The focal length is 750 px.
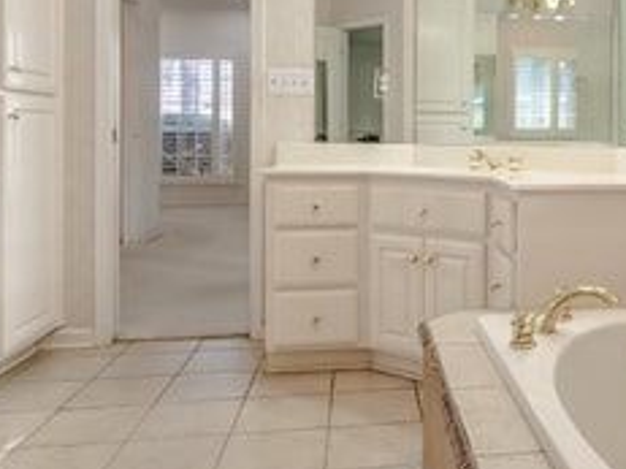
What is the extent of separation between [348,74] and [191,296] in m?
1.80

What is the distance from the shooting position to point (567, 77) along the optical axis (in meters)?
2.89

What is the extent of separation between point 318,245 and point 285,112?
2.54 feet

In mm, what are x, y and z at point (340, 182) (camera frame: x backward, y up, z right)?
(-2992, 207, 127)

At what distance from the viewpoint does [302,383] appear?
301 centimetres

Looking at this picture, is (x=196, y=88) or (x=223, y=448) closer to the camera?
(x=223, y=448)

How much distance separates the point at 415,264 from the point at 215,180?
21.0ft

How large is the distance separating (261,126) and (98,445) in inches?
60.4

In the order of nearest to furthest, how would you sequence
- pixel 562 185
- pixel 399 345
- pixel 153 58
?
pixel 562 185 < pixel 399 345 < pixel 153 58

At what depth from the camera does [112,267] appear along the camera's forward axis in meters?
3.71

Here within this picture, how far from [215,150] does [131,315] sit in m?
5.00

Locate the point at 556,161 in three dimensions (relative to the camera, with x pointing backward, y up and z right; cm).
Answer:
(-294, 30, 100)

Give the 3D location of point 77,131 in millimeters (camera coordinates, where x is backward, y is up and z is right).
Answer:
(-3590, 466, -977)

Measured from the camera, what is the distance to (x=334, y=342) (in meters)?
3.05

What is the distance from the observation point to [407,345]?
2.88 meters

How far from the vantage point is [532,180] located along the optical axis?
2335 mm

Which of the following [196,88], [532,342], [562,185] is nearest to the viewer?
[532,342]

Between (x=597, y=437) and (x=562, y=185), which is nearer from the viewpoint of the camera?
(x=597, y=437)

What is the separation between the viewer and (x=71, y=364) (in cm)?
344

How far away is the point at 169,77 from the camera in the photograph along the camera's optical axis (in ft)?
29.3

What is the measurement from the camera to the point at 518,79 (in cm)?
303

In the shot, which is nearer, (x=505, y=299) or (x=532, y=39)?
(x=505, y=299)

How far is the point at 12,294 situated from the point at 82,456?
921 mm
